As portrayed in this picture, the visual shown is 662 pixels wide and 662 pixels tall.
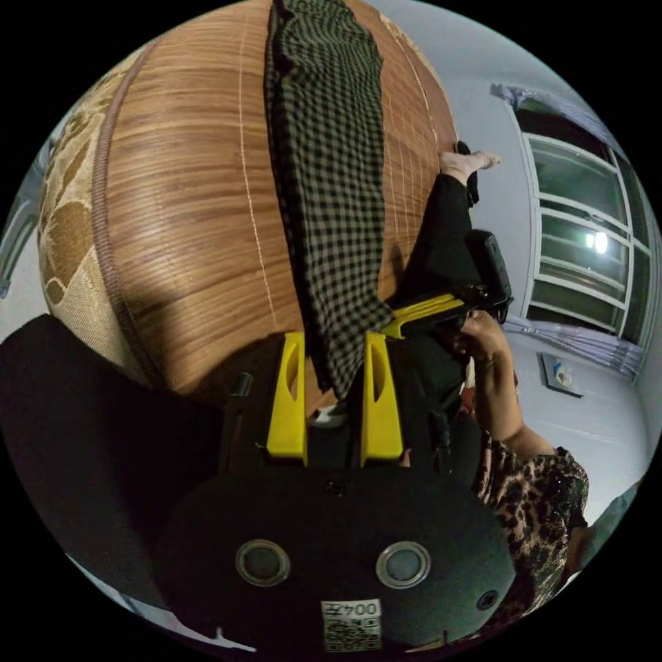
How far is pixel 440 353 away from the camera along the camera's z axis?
296mm

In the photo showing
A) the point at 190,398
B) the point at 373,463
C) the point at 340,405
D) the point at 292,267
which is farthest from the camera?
the point at 340,405

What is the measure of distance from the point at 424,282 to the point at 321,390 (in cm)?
29.1

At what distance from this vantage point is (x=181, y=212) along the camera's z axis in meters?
0.089

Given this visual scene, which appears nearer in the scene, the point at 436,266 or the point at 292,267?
the point at 292,267

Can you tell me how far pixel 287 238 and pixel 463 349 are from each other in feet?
1.011

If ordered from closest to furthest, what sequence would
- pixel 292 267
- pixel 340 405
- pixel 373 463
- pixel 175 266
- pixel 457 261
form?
1. pixel 373 463
2. pixel 175 266
3. pixel 292 267
4. pixel 340 405
5. pixel 457 261

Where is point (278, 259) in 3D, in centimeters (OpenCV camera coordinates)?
(-4.8, -6.9, 15.9)

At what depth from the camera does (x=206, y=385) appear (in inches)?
5.28

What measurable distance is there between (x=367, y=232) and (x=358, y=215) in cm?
2.8

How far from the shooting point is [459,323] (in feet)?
0.811

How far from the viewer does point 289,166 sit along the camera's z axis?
0.397ft

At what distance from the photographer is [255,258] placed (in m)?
0.143

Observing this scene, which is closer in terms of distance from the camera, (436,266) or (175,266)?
(175,266)

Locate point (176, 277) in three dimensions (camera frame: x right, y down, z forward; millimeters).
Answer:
(-105, -40, 101)

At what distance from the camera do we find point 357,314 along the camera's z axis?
0.249 meters

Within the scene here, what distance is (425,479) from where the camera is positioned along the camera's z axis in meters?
0.047

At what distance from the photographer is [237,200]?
11.6cm

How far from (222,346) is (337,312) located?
0.442 feet

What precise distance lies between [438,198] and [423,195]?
0.062 meters

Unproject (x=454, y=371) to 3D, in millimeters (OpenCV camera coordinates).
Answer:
(211, 58, 299)

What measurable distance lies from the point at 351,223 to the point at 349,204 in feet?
0.073

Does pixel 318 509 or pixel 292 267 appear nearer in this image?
pixel 318 509
